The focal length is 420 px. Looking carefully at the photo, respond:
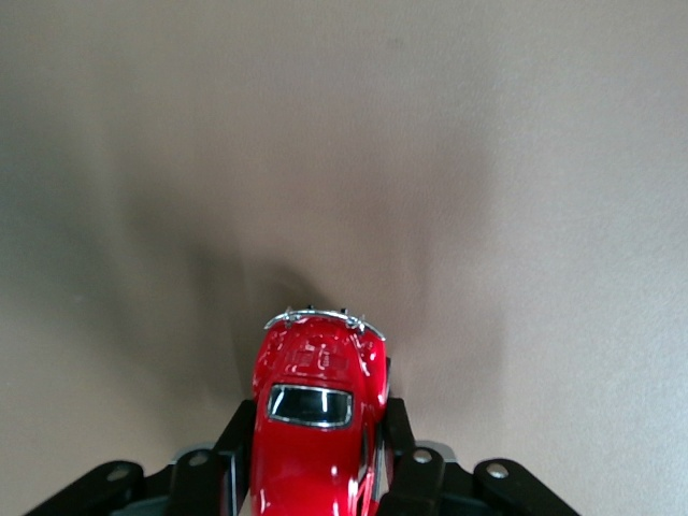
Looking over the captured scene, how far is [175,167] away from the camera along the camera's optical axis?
150 millimetres

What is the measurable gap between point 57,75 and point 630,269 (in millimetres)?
212

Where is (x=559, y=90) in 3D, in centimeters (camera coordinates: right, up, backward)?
(6.7, 5.4, -13.1)

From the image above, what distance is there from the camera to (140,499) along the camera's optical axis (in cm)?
10.6

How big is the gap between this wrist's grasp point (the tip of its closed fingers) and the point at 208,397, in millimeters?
48

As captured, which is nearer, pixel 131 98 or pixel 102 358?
pixel 131 98

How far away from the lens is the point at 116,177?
0.507 feet

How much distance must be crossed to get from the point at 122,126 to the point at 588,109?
0.16m

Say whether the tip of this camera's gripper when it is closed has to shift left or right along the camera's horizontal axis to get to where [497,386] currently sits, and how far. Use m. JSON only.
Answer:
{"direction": "right", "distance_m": 0.066}

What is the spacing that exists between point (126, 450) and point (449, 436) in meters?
0.14

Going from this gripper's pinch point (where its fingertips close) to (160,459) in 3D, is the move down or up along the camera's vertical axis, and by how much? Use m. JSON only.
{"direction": "down", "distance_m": 0.023}

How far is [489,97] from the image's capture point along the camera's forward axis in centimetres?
13.3

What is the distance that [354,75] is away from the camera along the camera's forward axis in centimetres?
13.6

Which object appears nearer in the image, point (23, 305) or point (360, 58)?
point (360, 58)

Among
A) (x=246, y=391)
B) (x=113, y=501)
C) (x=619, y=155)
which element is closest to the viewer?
(x=113, y=501)

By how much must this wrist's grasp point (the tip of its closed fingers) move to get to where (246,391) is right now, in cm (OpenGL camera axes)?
(-3.0, 1.0, -0.3)

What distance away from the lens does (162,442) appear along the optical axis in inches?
6.94

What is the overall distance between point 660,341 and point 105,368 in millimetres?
212

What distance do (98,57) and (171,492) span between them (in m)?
0.14

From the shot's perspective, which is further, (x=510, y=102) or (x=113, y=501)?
(x=510, y=102)

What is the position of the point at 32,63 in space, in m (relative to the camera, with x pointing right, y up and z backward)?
(-0.112, 0.071, -0.147)

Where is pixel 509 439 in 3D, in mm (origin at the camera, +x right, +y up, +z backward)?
(62, -67, -158)

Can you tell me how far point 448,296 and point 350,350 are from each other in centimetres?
4.3

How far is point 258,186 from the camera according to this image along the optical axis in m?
0.15

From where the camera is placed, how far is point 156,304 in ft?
0.54

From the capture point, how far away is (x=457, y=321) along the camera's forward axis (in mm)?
152

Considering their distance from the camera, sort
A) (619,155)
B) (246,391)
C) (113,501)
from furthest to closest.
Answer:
(246,391) > (619,155) > (113,501)
